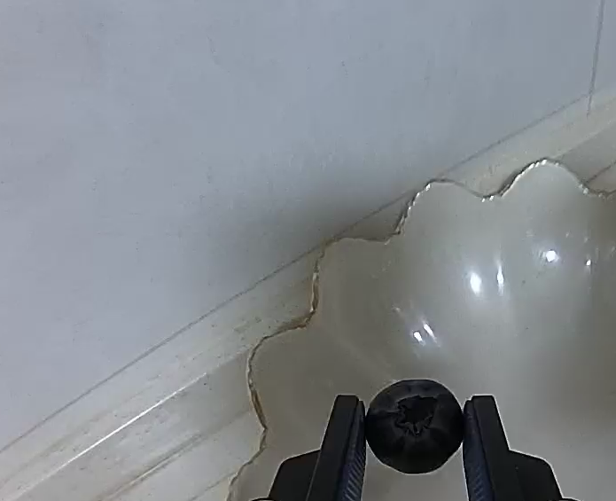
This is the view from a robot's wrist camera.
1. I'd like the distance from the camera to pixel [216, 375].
Roughly 26.6 centimetres.
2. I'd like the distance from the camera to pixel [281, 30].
Roughly 19.2 centimetres.
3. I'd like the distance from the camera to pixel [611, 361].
Roughly 24.8 centimetres.
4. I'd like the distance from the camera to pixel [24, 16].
Roughly 14.3 centimetres.
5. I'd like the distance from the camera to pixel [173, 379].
Roughly 26.1 centimetres.
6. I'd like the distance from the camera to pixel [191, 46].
Roughly 17.9 centimetres.
